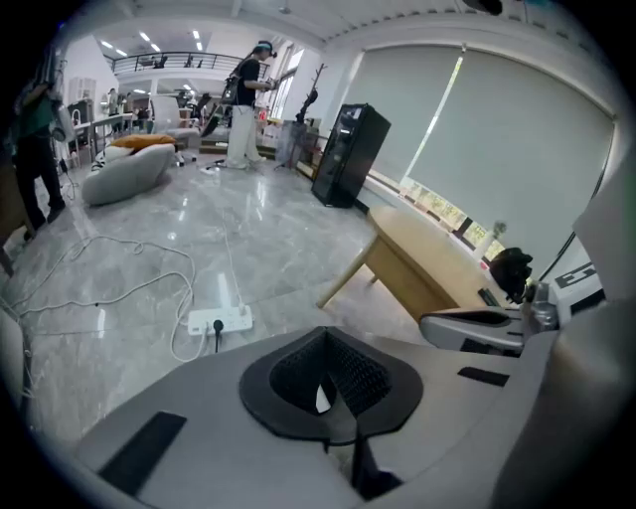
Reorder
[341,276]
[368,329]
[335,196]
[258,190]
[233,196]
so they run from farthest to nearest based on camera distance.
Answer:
[335,196], [258,190], [233,196], [368,329], [341,276]

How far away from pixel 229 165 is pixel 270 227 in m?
1.450

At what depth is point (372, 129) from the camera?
1.125 metres

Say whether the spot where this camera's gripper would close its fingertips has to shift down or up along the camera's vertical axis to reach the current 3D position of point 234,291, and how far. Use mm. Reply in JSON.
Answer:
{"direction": "down", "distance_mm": 108}

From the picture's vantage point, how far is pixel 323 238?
1071mm

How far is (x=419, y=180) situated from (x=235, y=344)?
1.997 m

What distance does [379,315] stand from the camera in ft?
2.315

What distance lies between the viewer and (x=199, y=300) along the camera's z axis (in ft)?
1.519

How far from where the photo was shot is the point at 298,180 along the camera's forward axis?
78.07 inches

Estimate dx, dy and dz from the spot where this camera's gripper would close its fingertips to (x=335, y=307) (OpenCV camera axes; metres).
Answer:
(0.053, 0.202, 0.554)

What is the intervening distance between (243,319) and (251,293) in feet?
0.425

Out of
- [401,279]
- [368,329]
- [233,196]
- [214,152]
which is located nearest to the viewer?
[401,279]

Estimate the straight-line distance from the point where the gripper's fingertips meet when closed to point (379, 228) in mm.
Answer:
287

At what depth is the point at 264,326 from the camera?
497 mm

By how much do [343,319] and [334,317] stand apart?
4.4cm

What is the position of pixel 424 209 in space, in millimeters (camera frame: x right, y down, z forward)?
(1106, -463, 1401)

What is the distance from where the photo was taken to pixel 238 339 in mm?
428

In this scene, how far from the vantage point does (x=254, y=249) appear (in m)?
0.766

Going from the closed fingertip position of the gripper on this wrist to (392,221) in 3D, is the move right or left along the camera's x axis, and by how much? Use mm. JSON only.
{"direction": "right", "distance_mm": 199}

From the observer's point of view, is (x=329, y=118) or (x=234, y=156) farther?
(x=329, y=118)

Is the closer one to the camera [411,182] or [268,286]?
[268,286]

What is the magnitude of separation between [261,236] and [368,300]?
71.1 cm

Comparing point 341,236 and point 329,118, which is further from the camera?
point 329,118

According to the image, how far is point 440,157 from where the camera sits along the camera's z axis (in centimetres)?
114.3

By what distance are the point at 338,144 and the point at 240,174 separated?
1.158 metres

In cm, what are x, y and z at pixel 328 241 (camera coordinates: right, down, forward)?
(4.6, -7.9, 106.2)

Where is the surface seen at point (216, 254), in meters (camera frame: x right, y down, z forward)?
(-0.515, 0.014, 0.642)
